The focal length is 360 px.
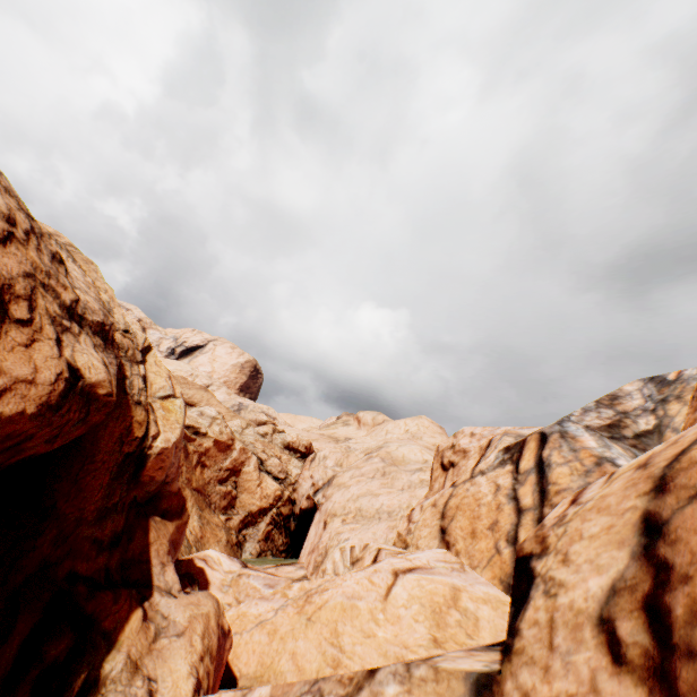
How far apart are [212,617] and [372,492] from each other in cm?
1438

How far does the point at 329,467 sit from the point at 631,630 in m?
25.8

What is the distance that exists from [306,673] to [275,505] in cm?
2021

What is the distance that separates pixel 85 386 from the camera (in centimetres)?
693

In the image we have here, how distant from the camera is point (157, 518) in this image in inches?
454

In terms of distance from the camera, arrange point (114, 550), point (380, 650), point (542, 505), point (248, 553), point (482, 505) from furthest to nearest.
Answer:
point (248, 553)
point (482, 505)
point (542, 505)
point (380, 650)
point (114, 550)

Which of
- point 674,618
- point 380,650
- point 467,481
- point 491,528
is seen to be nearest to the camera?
point 674,618

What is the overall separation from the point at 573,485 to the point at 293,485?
25.4 meters

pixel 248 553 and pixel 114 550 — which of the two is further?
pixel 248 553

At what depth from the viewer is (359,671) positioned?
21.6 feet

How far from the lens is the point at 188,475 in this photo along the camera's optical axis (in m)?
24.4

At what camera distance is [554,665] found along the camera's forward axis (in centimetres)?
473

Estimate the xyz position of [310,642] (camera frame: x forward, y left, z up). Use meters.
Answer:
(11.45, 1.19, -9.22)

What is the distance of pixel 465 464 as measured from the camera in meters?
19.9

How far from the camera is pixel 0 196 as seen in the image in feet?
22.3

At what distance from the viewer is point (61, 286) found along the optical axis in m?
7.73

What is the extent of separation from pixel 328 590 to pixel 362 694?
26.7 ft

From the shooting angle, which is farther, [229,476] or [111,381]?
[229,476]

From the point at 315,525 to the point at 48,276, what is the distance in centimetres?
2144

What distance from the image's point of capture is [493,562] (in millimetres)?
12779

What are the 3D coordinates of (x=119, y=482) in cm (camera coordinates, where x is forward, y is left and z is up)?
(1000, 635, -372)

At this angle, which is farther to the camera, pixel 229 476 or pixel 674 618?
pixel 229 476

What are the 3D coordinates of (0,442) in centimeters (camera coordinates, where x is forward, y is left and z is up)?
(513, 498, -136)
